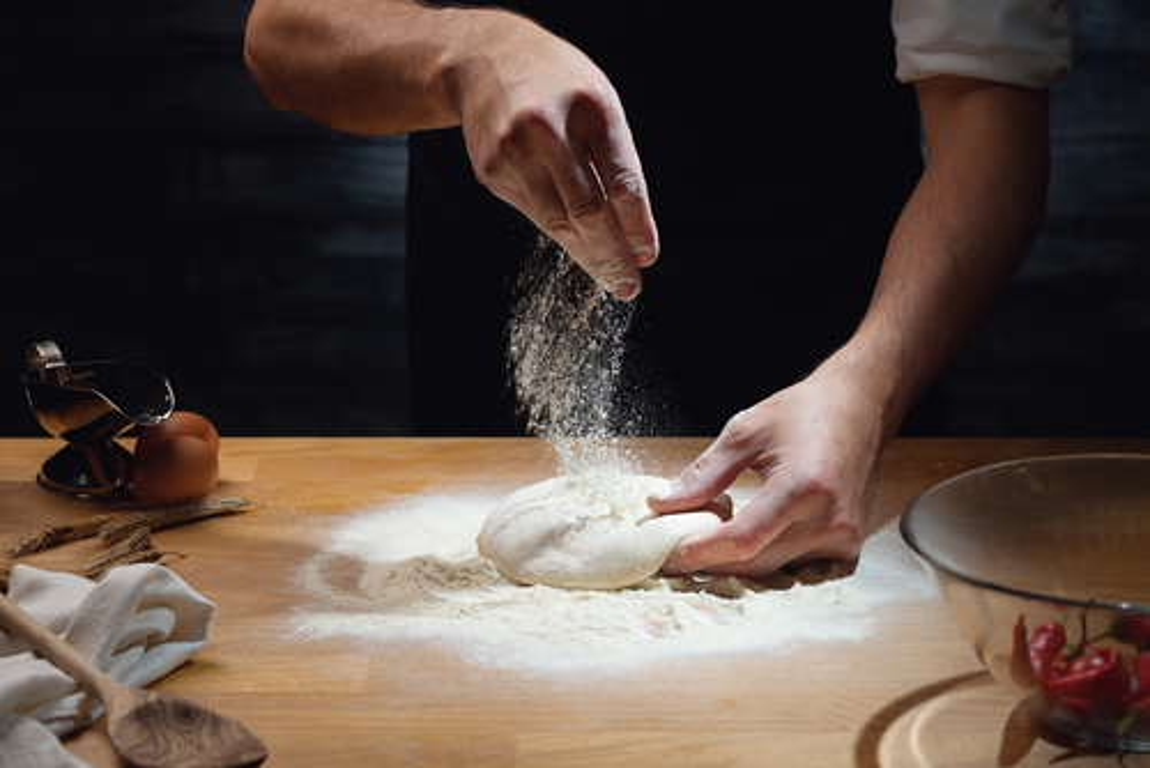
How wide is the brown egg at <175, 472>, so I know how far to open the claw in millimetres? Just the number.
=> 43
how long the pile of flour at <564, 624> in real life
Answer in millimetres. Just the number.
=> 350
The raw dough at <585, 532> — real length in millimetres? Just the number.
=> 142
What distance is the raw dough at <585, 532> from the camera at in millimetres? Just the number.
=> 868
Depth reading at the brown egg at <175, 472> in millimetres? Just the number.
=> 955
